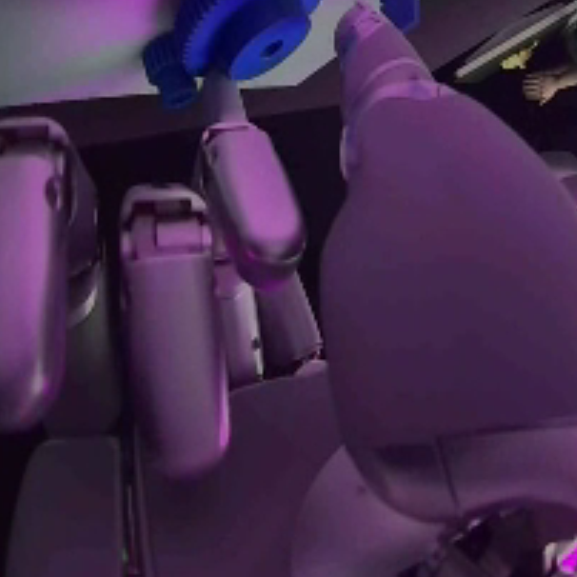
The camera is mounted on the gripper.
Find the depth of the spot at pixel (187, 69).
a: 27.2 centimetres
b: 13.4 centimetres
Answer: b
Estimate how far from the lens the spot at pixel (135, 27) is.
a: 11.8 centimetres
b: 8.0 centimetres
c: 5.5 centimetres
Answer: a
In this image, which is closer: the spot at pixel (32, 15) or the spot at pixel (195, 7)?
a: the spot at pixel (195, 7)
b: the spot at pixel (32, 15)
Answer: b
